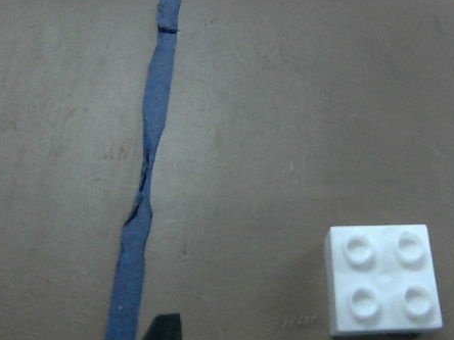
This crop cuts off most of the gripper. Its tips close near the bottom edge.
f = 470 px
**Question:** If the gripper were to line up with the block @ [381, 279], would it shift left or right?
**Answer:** Right.

